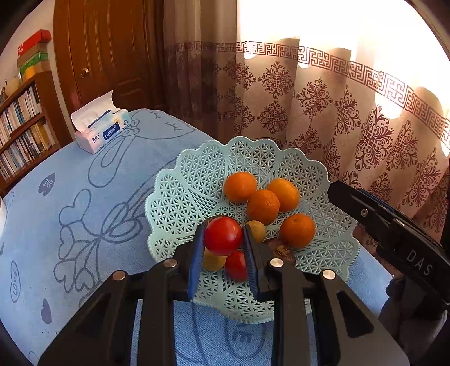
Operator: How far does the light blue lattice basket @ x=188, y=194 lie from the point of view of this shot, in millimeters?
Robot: The depth is 199 millimeters.
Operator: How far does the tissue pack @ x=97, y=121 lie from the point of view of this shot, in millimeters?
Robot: The depth is 297 millimeters.
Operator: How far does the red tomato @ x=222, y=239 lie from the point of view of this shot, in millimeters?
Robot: The depth is 107 millimeters.
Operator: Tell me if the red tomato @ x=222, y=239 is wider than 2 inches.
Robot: no
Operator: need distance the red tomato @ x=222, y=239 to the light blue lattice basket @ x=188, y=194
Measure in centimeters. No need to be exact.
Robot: Best guess: 10 centimeters.
